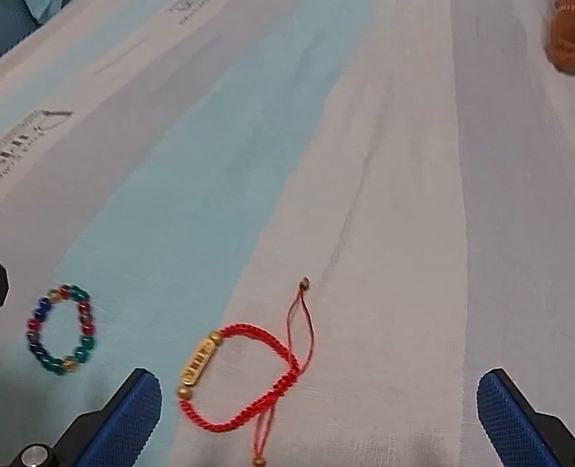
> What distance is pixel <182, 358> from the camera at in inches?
8.5
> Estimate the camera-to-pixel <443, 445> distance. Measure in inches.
6.7
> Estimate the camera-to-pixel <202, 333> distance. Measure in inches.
9.0
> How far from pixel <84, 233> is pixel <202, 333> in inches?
5.8
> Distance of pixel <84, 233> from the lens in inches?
11.6
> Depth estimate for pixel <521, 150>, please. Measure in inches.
13.9
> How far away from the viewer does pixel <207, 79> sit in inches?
18.6
